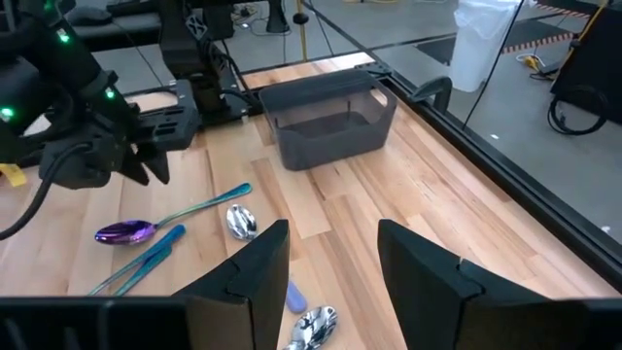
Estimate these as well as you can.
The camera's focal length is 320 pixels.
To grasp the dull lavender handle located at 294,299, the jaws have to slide left.
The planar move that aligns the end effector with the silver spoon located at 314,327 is 0.6 centimeters to the left and 18.7 centimeters down.
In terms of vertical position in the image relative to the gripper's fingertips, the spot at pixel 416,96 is further up.
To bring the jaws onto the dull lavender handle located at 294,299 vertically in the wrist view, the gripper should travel 18.7 centimeters down.
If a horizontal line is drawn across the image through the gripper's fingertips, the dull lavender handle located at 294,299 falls below it.
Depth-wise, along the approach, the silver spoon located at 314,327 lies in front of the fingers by 13.8 centimeters.
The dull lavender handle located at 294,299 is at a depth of 33.8 centimeters.
